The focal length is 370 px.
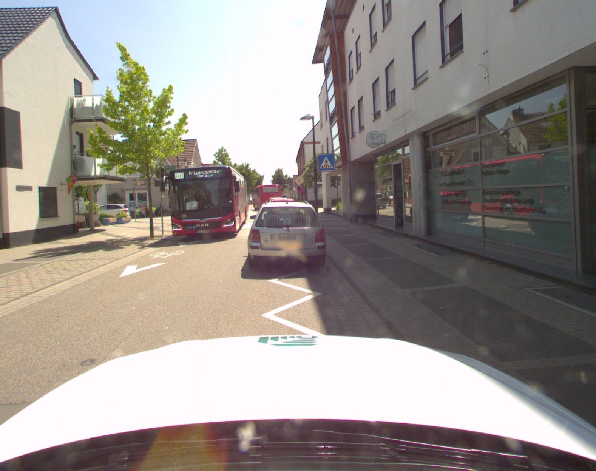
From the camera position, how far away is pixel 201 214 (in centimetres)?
1444

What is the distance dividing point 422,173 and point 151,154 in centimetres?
1088

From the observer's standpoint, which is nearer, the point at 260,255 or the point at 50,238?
the point at 260,255

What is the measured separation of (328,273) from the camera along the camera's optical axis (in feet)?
24.9

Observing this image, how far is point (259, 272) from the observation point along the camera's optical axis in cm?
775

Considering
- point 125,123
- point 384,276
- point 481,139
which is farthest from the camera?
point 125,123

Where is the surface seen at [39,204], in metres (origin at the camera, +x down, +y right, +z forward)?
(-1.33, -11.32, 15.47)

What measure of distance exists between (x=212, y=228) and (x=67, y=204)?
8.71 m

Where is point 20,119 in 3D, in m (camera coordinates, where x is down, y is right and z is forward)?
(-4.69, -11.35, 14.10)

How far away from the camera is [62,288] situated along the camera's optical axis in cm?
690

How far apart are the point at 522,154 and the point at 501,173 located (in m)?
0.76

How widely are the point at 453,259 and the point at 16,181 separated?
15803mm

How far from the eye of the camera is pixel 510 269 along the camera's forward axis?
669 cm

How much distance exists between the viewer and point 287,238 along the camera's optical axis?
7.43m

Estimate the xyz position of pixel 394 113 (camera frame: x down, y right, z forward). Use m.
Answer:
(-4.00, 3.16, 11.85)

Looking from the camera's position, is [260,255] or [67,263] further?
[67,263]

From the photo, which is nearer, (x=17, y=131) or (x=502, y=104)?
(x=502, y=104)

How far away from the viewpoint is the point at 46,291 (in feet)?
22.4

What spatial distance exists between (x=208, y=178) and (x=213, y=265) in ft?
22.0

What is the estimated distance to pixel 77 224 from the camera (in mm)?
18846

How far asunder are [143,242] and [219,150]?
4073cm

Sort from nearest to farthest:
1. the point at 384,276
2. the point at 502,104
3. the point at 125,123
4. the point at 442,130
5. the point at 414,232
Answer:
the point at 384,276
the point at 502,104
the point at 442,130
the point at 414,232
the point at 125,123

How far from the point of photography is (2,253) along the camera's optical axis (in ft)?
40.9
